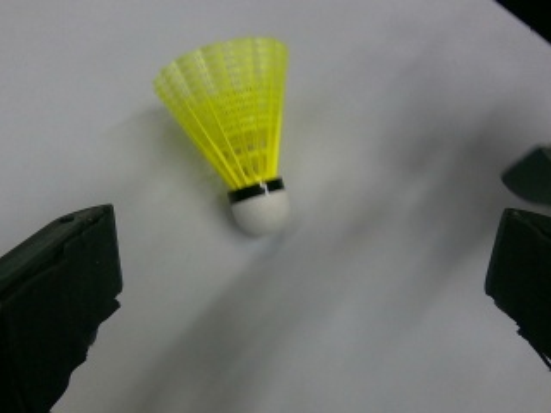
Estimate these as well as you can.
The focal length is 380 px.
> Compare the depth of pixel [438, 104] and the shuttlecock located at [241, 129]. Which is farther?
pixel [438, 104]
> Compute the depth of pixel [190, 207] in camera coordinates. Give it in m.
0.183m
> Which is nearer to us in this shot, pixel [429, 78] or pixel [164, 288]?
pixel [164, 288]
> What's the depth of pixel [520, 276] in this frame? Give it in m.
0.081m
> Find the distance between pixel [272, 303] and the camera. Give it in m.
0.178m
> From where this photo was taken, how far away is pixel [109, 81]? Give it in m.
0.194m
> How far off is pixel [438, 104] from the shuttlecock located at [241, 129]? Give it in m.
0.144m
